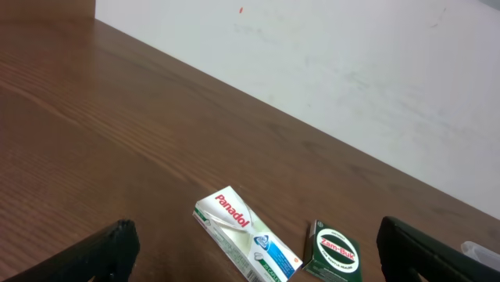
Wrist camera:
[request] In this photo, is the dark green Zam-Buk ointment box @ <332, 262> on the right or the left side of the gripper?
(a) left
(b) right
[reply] b
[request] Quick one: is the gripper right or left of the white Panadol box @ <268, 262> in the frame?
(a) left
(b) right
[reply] a
